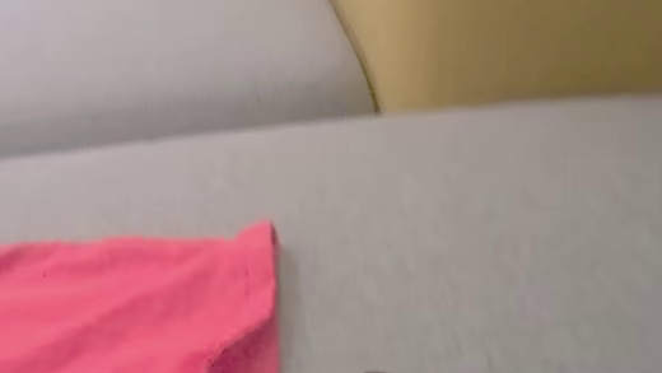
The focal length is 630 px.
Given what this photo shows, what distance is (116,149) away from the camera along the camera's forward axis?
1.430 feet

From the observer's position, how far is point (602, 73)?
1.986 ft

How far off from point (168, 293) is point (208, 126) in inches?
14.47

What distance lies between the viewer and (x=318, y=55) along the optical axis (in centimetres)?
68.8

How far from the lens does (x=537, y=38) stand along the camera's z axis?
58.5 cm

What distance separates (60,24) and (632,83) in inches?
22.66

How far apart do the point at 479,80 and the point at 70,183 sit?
1.194ft

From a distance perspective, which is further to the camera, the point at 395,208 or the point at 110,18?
the point at 110,18

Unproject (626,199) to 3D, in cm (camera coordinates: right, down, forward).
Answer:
(15.1, 0.9, 35.9)

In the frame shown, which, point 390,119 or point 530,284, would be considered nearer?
point 530,284

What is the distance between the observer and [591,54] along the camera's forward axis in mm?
596

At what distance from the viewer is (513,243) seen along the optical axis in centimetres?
32.2

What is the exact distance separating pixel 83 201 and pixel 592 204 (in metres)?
0.281

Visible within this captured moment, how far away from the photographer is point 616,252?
0.318 metres

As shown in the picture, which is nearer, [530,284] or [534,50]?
[530,284]

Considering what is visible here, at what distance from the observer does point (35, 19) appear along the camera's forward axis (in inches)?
29.39

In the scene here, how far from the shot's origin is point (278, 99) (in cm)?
63.8

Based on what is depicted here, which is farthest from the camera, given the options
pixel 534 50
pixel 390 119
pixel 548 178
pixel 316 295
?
pixel 534 50

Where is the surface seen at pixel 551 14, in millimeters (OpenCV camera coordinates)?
(170, -130, 575)

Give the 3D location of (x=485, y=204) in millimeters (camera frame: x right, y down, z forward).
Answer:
(80, 11, 354)

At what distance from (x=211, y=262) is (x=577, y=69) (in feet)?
1.388

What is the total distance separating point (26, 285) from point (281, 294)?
0.126 m

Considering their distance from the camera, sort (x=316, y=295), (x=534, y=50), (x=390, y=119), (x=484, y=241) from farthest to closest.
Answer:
(x=534, y=50) → (x=390, y=119) → (x=484, y=241) → (x=316, y=295)
